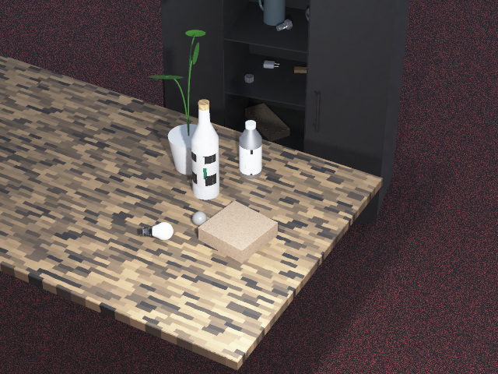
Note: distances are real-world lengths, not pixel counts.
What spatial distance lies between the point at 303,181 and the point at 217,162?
276 millimetres

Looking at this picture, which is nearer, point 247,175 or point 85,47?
point 247,175

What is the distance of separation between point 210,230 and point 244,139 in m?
0.325

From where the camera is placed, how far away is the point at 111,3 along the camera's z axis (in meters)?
5.596

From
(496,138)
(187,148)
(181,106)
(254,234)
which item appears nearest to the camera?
(254,234)

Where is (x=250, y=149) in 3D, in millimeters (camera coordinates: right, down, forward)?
(6, -105, 3161)

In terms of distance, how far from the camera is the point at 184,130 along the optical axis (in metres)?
3.229

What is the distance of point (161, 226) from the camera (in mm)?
2977

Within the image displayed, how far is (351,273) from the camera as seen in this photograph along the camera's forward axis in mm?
3977

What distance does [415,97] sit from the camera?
16.107 ft

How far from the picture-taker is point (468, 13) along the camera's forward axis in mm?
5520

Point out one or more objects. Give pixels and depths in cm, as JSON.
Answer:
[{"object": "bottle", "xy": [250, 152], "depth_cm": 316.5}, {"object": "box", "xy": [238, 231], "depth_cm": 296.2}]

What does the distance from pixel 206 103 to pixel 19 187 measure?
61.9cm

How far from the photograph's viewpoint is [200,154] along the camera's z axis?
3054mm

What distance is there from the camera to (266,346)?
368.9cm

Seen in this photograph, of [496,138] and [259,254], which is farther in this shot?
[496,138]

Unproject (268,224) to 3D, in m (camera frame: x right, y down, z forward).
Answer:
(0.053, 0.099, 2.988)

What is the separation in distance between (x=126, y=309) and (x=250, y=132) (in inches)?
26.04
